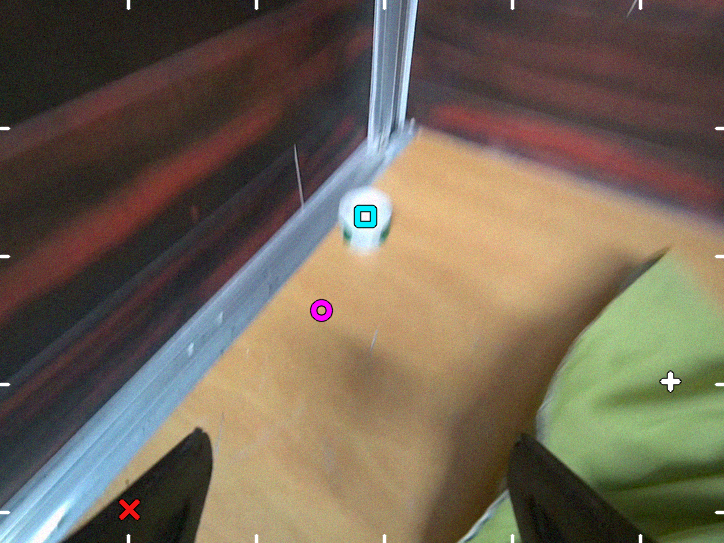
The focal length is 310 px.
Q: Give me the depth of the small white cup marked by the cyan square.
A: 297mm
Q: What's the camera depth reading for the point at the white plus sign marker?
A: 228mm
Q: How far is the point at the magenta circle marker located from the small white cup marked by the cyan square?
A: 95mm
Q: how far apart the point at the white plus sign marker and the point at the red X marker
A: 322mm
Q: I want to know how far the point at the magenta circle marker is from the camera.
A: 270mm
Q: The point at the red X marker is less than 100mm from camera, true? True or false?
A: True
